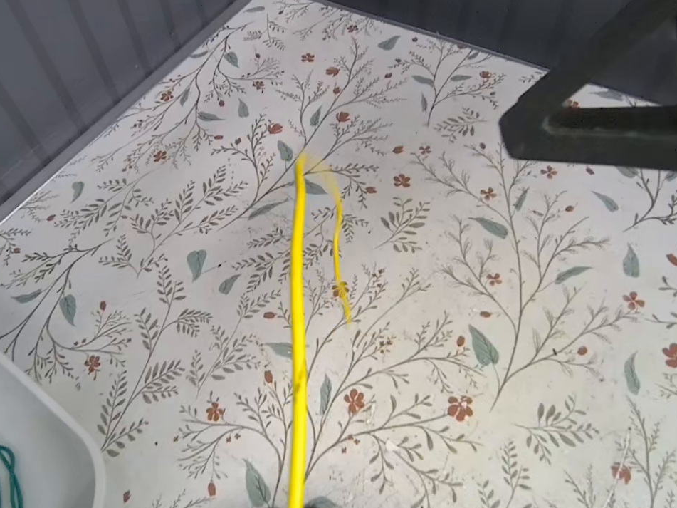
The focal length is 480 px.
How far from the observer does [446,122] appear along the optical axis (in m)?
0.516

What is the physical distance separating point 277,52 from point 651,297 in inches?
17.91

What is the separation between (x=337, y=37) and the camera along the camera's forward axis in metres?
0.602

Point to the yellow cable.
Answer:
(299, 315)

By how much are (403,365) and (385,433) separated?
0.167 feet

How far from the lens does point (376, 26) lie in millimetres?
611

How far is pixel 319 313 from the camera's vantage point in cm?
40.0

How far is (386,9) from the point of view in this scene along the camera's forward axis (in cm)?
68.5

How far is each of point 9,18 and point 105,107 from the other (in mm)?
145

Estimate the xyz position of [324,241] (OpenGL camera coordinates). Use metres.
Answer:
(-0.015, 0.010, -0.439)

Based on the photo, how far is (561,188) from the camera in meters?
0.466

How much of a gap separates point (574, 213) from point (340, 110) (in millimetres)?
248

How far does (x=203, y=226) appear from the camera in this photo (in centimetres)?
44.9

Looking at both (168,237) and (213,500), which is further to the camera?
(168,237)

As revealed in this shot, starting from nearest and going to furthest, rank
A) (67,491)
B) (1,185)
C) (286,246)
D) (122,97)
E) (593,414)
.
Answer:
(67,491)
(593,414)
(286,246)
(1,185)
(122,97)

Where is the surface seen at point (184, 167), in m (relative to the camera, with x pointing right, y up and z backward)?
(-0.164, 0.084, -0.490)

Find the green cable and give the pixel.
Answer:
(14, 501)

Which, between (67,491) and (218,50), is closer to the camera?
(67,491)

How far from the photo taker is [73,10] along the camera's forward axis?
0.483 m
